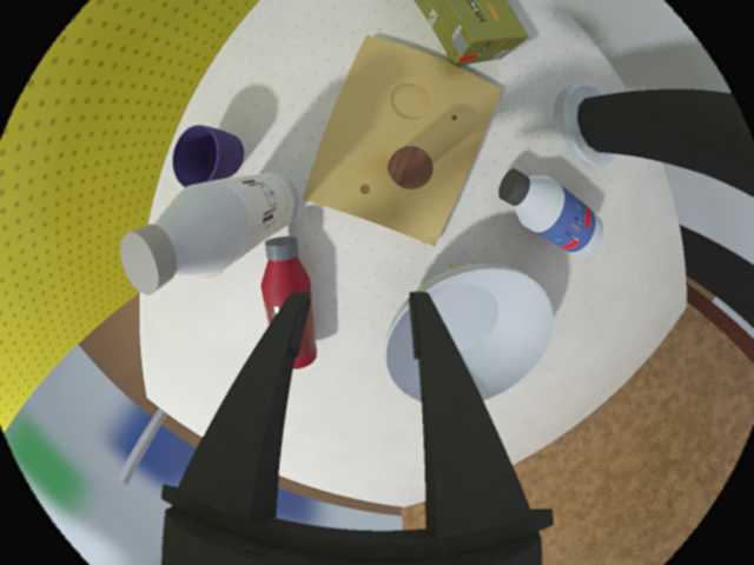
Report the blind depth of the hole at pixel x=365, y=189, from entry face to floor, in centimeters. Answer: 0.8
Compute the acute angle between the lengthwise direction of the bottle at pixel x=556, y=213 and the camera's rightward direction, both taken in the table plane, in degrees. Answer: 19
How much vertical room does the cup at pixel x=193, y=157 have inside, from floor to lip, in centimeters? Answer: 4.8
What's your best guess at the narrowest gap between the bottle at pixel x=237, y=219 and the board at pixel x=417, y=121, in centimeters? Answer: 0.8
